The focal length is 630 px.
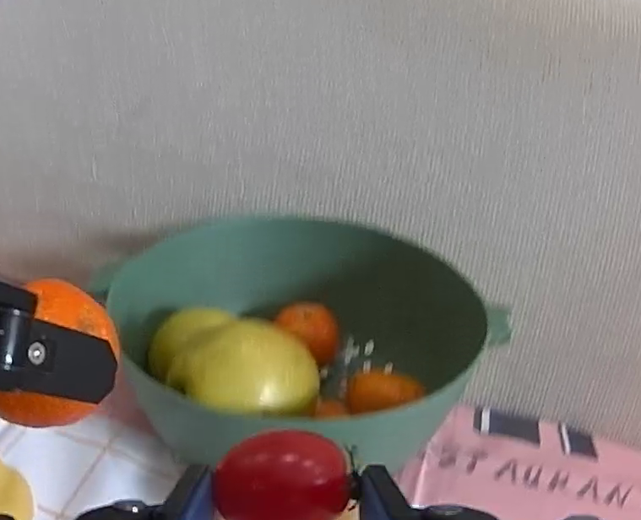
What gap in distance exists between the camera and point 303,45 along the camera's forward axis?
1.341ft

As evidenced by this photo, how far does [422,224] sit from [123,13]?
0.276 metres

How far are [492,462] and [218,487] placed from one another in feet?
0.805

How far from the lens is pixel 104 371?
158 mm

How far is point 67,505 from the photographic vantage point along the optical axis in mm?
278

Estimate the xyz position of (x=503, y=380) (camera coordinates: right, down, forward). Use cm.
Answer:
(12.3, 7.8, 40.1)

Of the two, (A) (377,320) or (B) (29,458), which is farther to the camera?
(A) (377,320)

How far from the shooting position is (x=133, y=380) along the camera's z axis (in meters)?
0.270

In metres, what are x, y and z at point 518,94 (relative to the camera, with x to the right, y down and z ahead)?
(0.126, -0.108, 0.379)

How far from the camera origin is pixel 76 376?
0.143 metres

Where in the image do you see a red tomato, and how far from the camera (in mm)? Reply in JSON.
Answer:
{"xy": [283, 483], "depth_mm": 130}

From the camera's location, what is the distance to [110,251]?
45.9 cm

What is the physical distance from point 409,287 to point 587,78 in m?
0.181

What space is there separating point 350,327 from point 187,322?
0.406 ft

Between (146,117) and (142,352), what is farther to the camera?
(146,117)

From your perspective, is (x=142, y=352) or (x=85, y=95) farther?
(x=85, y=95)

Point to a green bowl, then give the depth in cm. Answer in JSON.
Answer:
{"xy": [230, 268], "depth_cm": 40.3}

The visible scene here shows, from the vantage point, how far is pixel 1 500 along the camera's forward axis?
27.1 cm

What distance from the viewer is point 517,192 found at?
0.381 metres
